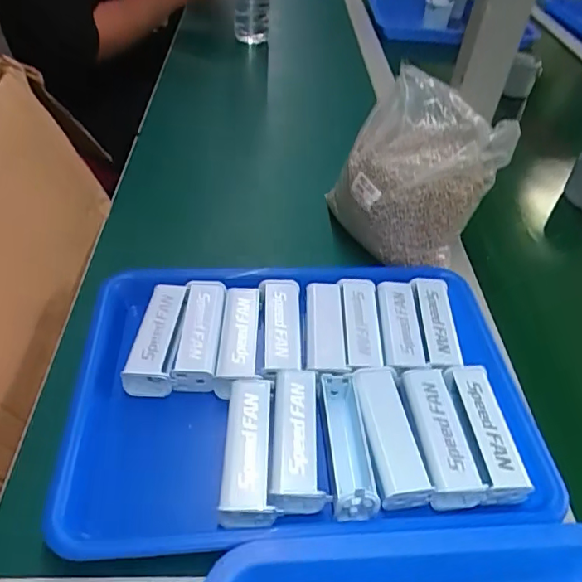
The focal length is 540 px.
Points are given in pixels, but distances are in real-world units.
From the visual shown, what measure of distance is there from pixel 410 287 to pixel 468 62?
21.9 centimetres

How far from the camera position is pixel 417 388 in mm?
418

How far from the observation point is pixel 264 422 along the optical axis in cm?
38.3

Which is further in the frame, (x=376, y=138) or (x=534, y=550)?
(x=376, y=138)

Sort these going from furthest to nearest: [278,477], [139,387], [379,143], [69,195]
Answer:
[69,195], [379,143], [139,387], [278,477]

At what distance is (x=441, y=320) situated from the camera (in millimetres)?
473

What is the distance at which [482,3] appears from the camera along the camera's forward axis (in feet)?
1.610

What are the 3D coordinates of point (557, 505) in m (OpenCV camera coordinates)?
(0.173, 0.139, 0.352)

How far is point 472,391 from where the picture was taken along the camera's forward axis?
0.417 metres

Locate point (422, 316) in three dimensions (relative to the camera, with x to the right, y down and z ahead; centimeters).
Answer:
(11.6, 2.2, 47.7)

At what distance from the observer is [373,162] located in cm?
51.8

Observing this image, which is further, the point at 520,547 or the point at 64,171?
the point at 64,171

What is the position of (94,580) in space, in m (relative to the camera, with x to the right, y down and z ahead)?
(-0.119, 0.175, 0.328)

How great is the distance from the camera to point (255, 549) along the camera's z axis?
318mm

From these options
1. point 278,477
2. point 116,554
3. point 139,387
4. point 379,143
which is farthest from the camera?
point 379,143

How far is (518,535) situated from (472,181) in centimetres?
30.8

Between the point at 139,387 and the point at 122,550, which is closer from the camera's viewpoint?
the point at 122,550

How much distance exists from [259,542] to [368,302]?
0.228 meters

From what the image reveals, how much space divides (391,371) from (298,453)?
0.107 meters

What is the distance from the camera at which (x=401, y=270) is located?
51.6cm

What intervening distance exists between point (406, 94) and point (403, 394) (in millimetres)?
308

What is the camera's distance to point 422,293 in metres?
0.500

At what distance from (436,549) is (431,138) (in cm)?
35.9
